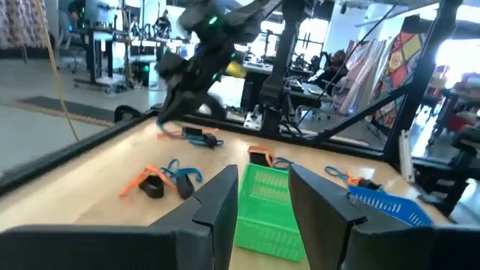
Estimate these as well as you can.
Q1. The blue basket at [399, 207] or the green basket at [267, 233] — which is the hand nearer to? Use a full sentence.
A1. Between the green basket at [267, 233] and the blue basket at [399, 207], the end-of-arm tool is nearest to the green basket.

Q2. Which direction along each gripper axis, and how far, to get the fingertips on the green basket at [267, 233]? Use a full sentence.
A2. Move 0.8 inches to the right, 6.0 inches down and 5.5 inches forward.

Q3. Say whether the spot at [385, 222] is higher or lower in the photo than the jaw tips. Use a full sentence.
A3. In the photo, the spot at [385, 222] appears lower than the jaw tips.

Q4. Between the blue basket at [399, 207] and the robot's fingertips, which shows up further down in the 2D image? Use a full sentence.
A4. The blue basket at [399, 207] is further down in the 2D image.

